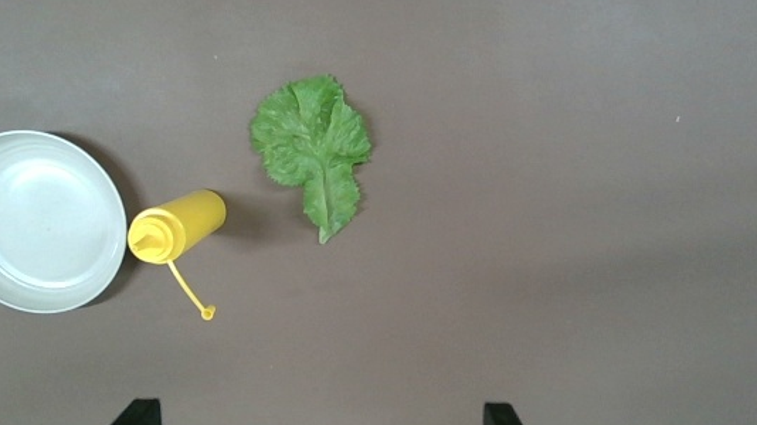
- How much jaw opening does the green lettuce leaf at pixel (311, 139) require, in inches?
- 4.3in
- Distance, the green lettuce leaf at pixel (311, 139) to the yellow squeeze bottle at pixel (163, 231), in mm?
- 184mm
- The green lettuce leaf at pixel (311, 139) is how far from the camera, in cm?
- 57.1cm
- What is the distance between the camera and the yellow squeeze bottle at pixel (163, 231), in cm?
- 45.9cm
